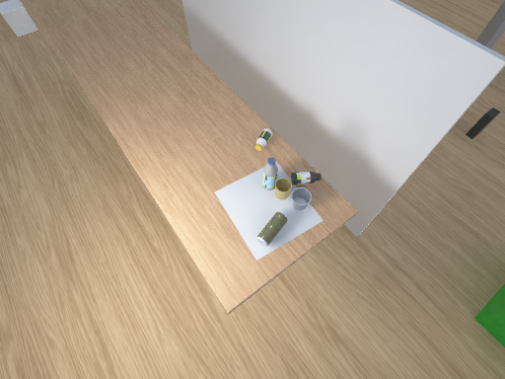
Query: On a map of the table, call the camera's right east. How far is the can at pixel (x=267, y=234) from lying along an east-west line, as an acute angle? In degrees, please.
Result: 53°
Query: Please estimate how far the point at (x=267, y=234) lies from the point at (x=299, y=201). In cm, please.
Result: 21.2 centimetres
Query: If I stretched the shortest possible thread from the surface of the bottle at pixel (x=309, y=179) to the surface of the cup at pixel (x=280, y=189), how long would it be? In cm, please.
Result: 2.6 centimetres
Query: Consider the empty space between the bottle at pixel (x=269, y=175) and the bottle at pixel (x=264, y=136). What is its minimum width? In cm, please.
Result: 14.3 centimetres
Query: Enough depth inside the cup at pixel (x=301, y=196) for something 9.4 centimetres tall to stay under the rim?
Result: no
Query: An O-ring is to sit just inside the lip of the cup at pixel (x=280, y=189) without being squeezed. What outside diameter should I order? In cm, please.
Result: 5.9 centimetres
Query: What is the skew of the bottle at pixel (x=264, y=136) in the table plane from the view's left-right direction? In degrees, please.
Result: 63°
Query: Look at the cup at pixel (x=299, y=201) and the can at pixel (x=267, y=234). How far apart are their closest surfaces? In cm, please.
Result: 5.9 centimetres
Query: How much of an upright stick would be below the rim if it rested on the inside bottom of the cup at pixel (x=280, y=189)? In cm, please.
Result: 6.7 centimetres
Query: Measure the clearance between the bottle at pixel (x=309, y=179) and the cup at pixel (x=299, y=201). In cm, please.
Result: 4.2 centimetres
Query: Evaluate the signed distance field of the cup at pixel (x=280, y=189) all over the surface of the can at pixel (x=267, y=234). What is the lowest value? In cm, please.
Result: 7.0 centimetres
